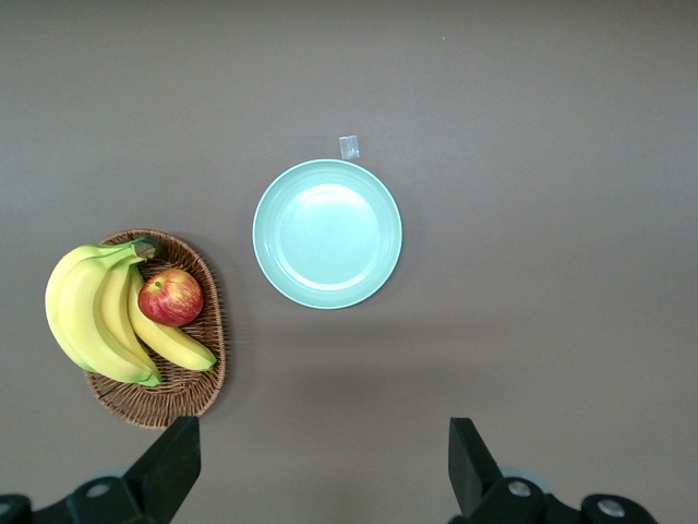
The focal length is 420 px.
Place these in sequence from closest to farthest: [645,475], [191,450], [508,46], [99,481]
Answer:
1. [99,481]
2. [191,450]
3. [508,46]
4. [645,475]

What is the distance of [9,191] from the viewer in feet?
1.967

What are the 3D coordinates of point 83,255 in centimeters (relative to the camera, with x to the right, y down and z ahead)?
(-32.3, -1.3, 50.3)

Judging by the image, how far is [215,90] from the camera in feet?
1.868

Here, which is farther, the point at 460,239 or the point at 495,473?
the point at 460,239

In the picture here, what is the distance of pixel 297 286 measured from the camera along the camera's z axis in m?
0.576

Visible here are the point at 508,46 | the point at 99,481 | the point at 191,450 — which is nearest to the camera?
the point at 99,481

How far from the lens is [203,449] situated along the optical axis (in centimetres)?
62.0

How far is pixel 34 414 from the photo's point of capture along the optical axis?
63.1 cm

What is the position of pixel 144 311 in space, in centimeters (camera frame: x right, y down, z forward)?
(-26.4, 5.7, 53.4)

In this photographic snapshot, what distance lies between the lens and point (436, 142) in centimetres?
56.0

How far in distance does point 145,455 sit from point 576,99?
2.014ft

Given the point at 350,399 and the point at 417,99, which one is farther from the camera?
the point at 350,399

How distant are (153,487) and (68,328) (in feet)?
1.565

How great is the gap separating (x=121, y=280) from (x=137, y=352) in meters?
0.098

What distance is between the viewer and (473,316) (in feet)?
1.901

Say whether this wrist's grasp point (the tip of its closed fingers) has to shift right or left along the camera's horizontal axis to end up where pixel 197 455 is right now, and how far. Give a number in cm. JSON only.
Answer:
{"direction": "left", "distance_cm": 4.4}

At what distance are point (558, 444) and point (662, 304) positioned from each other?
23.8cm

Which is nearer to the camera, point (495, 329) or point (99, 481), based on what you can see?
point (99, 481)

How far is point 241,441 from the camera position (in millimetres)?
616

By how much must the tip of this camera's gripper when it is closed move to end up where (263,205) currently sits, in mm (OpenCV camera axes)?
(-107, -143, 395)

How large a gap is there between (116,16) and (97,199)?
0.812 feet

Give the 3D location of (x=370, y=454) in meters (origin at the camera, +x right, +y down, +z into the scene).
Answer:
(0.026, 0.270, 0.606)

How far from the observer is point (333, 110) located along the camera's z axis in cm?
56.4

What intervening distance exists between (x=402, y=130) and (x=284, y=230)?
0.683 ft

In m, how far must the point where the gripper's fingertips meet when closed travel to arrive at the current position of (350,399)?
0.454

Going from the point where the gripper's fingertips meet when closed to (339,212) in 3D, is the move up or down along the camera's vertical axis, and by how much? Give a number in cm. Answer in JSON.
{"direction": "up", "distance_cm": 13.5}
